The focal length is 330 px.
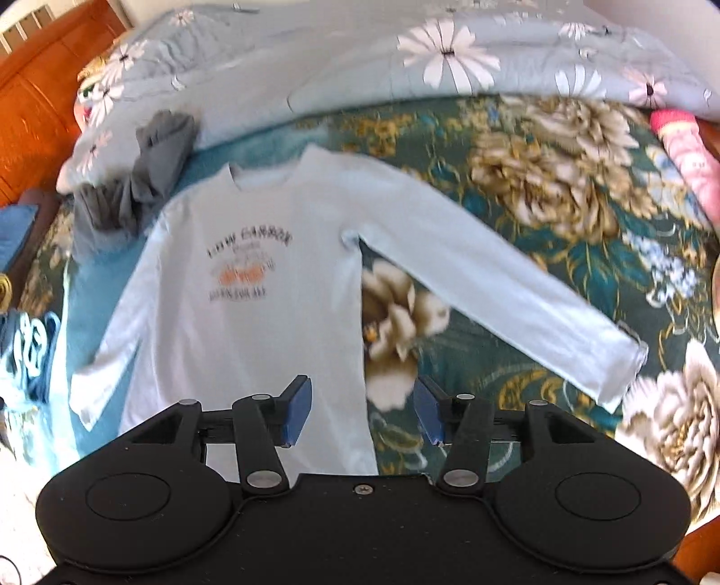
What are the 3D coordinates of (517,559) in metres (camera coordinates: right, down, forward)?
(0.023, 0.039, 0.035)

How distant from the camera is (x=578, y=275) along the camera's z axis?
334 mm

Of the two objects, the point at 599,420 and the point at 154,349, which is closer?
the point at 599,420

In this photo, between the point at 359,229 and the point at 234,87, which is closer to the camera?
the point at 359,229

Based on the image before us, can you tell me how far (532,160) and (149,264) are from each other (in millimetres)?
629

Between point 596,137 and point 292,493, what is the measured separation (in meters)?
0.650

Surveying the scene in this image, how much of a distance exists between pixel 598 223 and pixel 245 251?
48.1cm

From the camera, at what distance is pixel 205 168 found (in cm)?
57.0

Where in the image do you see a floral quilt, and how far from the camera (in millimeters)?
(405,59), 502 millimeters

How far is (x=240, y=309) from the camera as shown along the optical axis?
0.395m

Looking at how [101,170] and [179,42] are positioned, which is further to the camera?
[179,42]

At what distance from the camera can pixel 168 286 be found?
42.9 cm

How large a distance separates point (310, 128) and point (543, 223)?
42.7cm

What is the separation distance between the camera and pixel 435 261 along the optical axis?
14.59 inches

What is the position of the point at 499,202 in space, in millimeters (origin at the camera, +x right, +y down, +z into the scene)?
(173, -128, 400)

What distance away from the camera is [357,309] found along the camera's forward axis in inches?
14.36

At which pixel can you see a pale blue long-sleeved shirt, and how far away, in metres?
[252, 315], 0.388 metres

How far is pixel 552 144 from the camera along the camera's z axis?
1.433ft

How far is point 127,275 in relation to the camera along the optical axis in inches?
19.05
